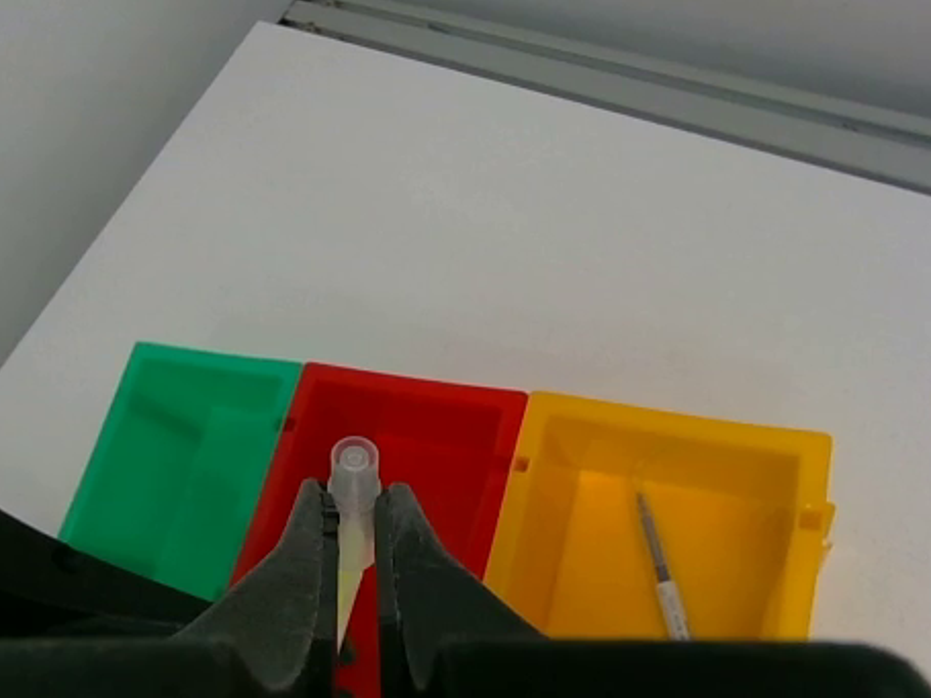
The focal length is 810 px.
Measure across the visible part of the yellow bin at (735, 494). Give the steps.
Actual size ~ 11.8 cm
Edge pixels: (502, 507), (823, 555)
Apparent size = sqrt((823 - 502)**2 + (555 - 507)**2) = 325 px
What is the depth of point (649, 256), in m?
0.445
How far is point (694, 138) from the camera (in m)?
0.464
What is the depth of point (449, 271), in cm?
49.8
